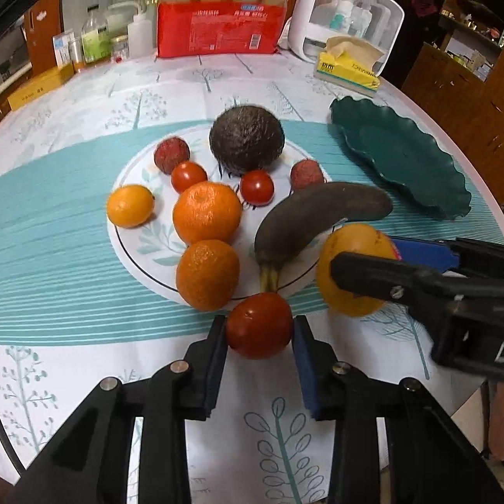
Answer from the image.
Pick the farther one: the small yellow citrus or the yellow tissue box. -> yellow tissue box
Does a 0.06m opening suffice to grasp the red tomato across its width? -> Yes.
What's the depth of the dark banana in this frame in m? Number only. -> 0.156
